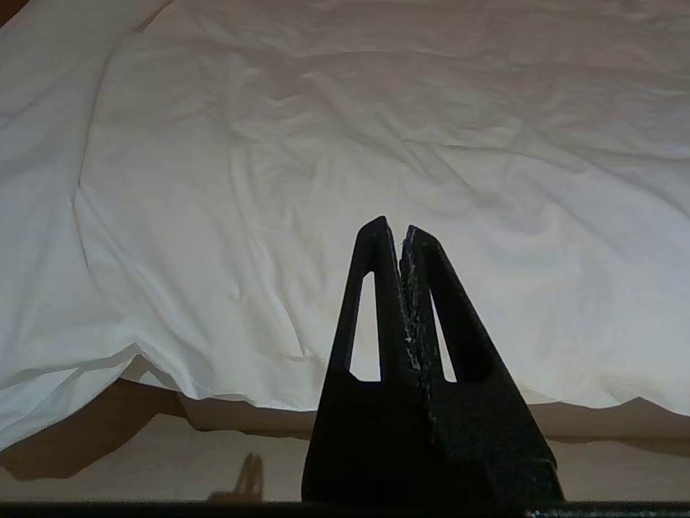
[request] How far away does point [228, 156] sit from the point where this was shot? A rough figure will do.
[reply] 49 cm
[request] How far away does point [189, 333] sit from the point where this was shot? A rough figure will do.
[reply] 49 cm
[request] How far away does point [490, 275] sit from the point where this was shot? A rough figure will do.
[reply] 45 cm
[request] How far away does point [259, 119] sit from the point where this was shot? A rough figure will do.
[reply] 53 cm
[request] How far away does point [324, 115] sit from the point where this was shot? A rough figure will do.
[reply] 53 cm
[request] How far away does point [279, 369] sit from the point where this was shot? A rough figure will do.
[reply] 51 cm
